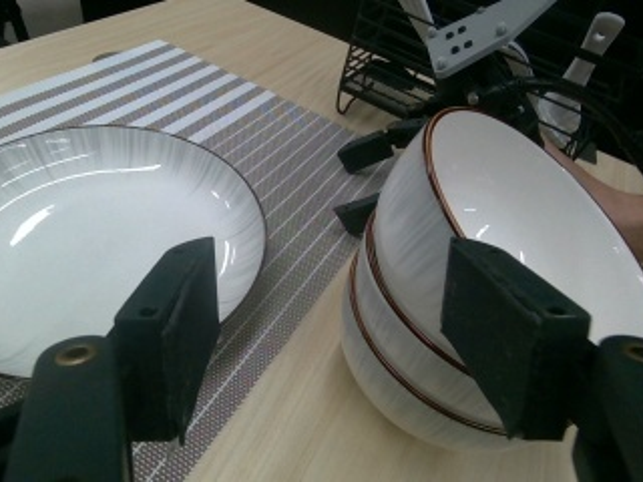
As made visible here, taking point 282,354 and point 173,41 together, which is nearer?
point 282,354

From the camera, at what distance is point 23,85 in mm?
343

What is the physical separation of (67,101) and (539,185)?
0.35 metres

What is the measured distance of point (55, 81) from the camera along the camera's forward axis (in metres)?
0.36

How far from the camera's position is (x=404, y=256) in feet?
0.49

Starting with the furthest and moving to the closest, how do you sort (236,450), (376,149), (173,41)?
(173,41), (376,149), (236,450)

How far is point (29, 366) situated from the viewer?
0.18 meters

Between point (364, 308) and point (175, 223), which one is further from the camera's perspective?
point (175, 223)

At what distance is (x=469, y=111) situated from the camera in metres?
0.19

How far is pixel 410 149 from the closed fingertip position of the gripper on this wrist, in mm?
72

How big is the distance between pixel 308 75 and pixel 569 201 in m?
0.33

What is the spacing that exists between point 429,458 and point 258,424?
86mm

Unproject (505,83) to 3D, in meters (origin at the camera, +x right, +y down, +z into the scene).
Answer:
(0.101, -0.087, 0.248)

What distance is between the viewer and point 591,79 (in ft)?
1.17

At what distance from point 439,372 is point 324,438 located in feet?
0.28

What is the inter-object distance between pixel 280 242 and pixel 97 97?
0.696ft

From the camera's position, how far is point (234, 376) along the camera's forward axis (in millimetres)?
221

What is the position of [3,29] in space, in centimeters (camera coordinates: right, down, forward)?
(-65.3, -43.6, 84.2)

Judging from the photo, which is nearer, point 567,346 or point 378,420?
point 567,346

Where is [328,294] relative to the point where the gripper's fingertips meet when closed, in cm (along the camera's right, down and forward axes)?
(0.3, 2.6, 15.9)

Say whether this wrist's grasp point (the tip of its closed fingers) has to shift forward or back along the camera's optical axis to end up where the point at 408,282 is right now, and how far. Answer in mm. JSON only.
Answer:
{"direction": "forward", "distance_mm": 36}

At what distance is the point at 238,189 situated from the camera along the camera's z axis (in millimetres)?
276

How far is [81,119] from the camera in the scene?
0.33 m

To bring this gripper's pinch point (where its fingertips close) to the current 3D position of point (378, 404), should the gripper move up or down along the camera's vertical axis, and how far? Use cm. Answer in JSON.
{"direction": "down", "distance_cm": 6.3}

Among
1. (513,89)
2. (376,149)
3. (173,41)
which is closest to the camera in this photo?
(513,89)

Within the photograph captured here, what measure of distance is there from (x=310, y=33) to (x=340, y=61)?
0.08m

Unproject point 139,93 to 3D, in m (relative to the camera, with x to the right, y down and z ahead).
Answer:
(-0.160, -0.130, 0.372)
